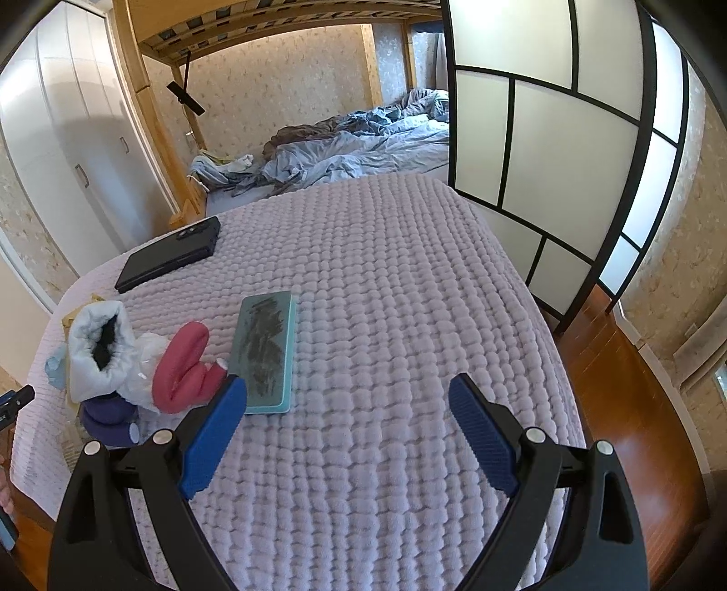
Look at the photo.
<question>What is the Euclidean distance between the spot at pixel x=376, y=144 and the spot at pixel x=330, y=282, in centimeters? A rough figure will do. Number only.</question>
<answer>170</answer>
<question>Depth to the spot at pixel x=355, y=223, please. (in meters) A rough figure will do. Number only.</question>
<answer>0.30</answer>
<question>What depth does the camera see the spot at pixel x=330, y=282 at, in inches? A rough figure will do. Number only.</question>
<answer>10</answer>
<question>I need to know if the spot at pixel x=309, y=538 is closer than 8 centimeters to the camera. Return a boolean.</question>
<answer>false</answer>
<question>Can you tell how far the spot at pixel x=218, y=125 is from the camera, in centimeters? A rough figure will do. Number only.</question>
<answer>212</answer>
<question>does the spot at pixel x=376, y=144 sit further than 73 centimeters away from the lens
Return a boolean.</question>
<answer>true</answer>
